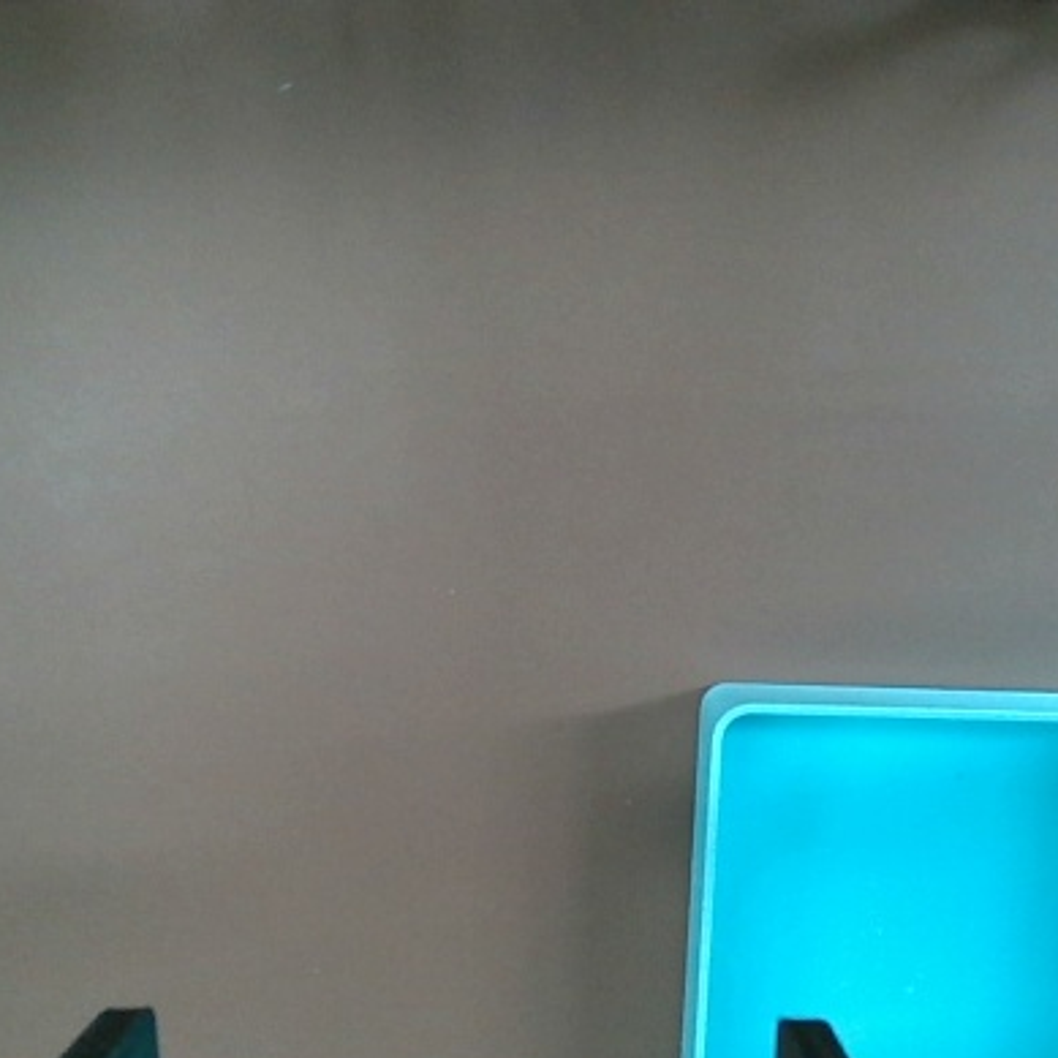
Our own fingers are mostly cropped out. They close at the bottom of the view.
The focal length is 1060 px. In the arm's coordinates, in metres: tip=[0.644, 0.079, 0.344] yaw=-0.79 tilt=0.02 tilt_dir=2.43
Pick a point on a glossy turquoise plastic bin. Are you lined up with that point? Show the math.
Glossy turquoise plastic bin: pixel (1032, 896)
Where the gripper would land: (533, 696)
Offset right in the picture ≈ 0.246 m
Offset up in the picture ≈ -0.104 m
Picture right, in the arm's axes = (cos(yaw), sin(yaw)) = (cos(-0.79), sin(-0.79)) = (0.704, -0.710)
Picture up, in the arm's axes = (-sin(yaw), cos(yaw)) = (0.710, 0.704)
Move = offset right × picture right + offset up × picture up = 0.246 × (0.704, -0.710) + (-0.104) × (0.710, 0.704) = (0.099, -0.248) m
Goal = tip + move = (0.644, 0.079) + (0.099, -0.248) = (0.743, -0.169) m
Distance to move = √(0.099² + (-0.248)²) = 0.267 m
Lined up (within 0.02 m)? 0.267 ≥ 0.02, so no
